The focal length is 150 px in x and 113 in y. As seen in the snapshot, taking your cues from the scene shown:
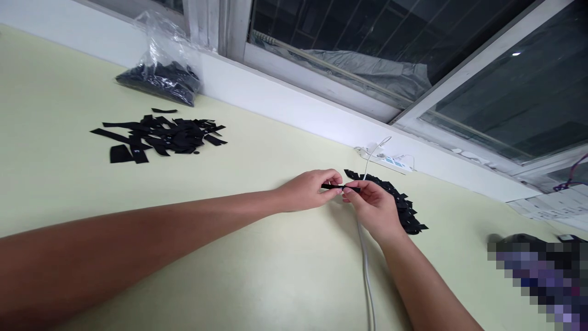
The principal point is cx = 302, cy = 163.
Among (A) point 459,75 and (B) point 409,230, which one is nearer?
(B) point 409,230

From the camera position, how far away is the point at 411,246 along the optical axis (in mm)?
207

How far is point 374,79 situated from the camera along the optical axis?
0.67 metres

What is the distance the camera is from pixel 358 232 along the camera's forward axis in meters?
0.29

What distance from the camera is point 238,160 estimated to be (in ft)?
1.05

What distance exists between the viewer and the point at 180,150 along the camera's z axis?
28.2cm

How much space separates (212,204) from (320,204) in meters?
0.16

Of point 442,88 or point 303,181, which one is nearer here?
point 303,181

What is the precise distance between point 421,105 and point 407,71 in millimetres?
249

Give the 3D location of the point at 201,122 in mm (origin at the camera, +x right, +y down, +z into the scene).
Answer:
(-256, -138, 373)

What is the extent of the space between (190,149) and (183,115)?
0.541ft

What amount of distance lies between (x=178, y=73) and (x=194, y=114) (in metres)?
0.15

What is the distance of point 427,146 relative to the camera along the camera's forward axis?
2.130 ft

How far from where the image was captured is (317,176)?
0.25 metres

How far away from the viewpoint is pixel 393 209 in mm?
235

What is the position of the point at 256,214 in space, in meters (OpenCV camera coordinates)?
(-0.060, 0.087, 0.192)

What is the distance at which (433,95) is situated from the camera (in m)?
0.48

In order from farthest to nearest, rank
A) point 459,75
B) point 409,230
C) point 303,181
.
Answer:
point 459,75 → point 409,230 → point 303,181

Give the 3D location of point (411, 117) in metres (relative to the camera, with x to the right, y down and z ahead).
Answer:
(0.416, -0.235, 0.560)

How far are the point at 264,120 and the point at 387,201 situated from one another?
46.9 centimetres

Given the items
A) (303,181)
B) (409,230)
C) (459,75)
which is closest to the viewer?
(303,181)

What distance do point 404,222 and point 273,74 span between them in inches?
28.42
